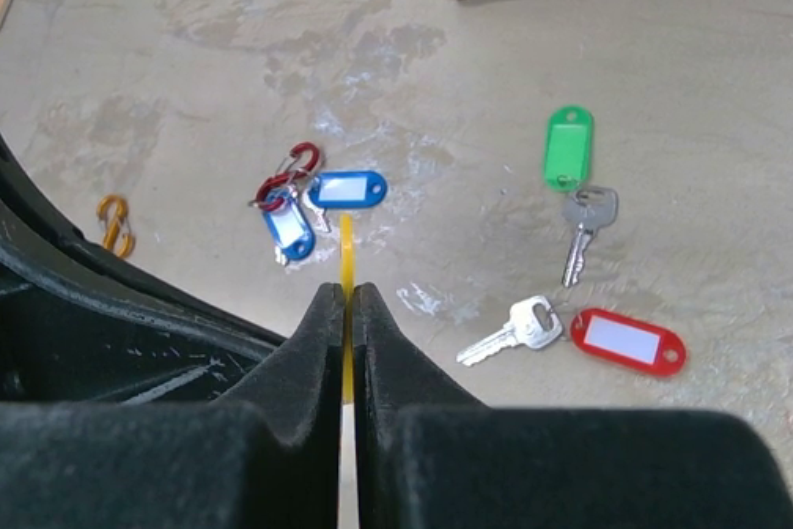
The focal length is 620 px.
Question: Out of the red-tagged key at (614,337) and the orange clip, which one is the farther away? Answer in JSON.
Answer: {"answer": "orange clip"}

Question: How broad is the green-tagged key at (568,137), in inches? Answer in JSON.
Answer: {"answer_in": 0.9}

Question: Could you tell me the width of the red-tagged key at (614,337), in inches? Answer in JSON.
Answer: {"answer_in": 0.8}

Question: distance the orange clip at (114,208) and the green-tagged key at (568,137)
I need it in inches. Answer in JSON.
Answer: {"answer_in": 12.2}

